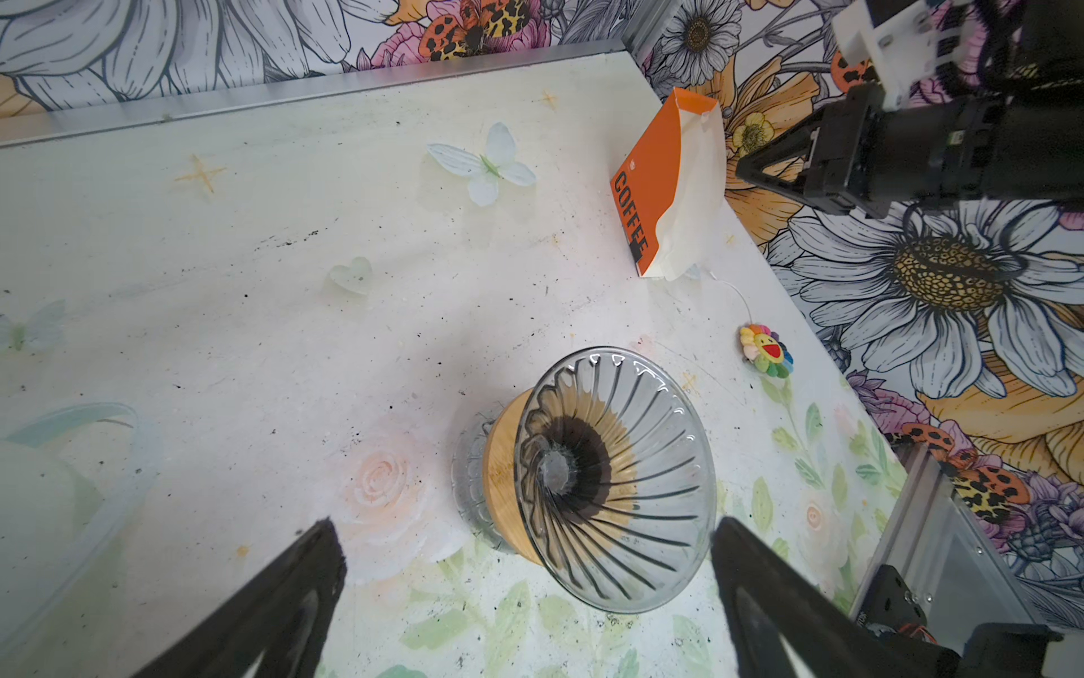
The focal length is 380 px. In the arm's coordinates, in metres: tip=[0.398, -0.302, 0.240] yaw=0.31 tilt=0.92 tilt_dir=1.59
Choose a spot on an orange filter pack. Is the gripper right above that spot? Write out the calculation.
Orange filter pack: pixel (668, 185)
Going straight down, the gripper lands at: (420, 516)
Error right in the image ~ 0.207 m
Error up in the image ~ 0.286 m
Image right, in the arm's axes = (cos(yaw), sin(yaw)) = (cos(0.31), sin(0.31)) = (0.952, 0.305)
Image up, in the arm's axes = (-sin(yaw), cos(yaw)) = (-0.305, 0.952)
Move = error right * image right + error up * image up = 0.207 * (0.952, 0.305) + 0.286 * (-0.305, 0.952) = (0.110, 0.335) m
Target = tip + move = (0.398, -0.302) + (0.110, 0.335) = (0.508, 0.033) m
Distance to move = sqrt(0.110**2 + 0.335**2) = 0.353 m
Lined up (within 0.02 m)? 0.353 >= 0.02, so no
